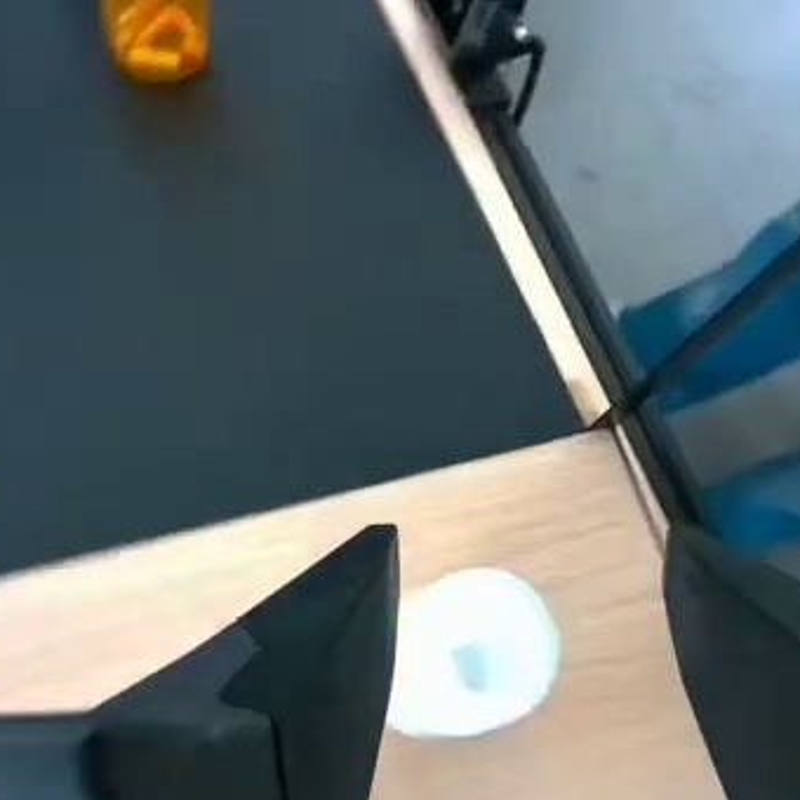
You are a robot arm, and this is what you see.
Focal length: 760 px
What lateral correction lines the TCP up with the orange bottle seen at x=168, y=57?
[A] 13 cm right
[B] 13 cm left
B
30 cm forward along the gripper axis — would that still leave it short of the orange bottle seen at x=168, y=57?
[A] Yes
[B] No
B
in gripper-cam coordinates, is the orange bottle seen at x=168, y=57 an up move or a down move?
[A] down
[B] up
B
